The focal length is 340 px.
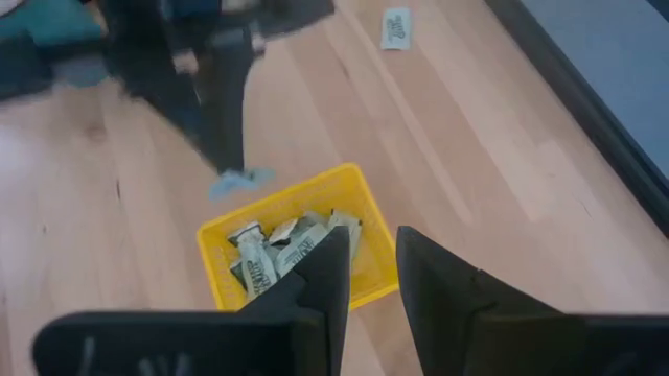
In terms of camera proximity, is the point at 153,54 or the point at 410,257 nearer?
the point at 410,257

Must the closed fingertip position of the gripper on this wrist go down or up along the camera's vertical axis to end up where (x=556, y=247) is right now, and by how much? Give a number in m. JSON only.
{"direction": "down", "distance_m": 0.038}

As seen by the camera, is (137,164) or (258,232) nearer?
(258,232)

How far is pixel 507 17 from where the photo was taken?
388 millimetres

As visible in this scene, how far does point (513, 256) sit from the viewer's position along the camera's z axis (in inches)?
12.52

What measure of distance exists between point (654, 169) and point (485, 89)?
0.572ft

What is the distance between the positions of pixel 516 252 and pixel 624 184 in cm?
13.1

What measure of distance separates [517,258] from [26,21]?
0.524m

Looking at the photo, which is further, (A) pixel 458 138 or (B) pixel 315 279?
(A) pixel 458 138

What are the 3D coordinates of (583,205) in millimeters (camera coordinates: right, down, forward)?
(244, 18, 327)

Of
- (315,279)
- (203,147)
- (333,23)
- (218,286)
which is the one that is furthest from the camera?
(333,23)

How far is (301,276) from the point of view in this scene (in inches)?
2.72

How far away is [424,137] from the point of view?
0.361 meters

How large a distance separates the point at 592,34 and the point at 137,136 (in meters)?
1.166

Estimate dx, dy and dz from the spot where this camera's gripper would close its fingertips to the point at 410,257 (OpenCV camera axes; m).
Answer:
(0.009, 0.000, -0.021)

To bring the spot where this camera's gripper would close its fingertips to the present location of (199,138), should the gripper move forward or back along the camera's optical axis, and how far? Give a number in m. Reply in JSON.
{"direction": "forward", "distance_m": 0.077}

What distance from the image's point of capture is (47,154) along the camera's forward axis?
15.49 inches

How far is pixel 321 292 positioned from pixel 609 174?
388mm

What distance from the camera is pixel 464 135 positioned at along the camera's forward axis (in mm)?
358

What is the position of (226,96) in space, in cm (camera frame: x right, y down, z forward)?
(-5.9, -5.0, 18.6)

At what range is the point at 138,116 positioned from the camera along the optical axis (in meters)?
0.399

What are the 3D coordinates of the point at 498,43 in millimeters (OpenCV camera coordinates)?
(190, -167, 388)

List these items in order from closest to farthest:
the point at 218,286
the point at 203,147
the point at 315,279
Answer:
the point at 315,279
the point at 203,147
the point at 218,286

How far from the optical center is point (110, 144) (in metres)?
0.390

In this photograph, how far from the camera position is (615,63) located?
2.992ft

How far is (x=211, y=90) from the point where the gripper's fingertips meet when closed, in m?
0.130

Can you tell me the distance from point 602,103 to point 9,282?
64.1cm
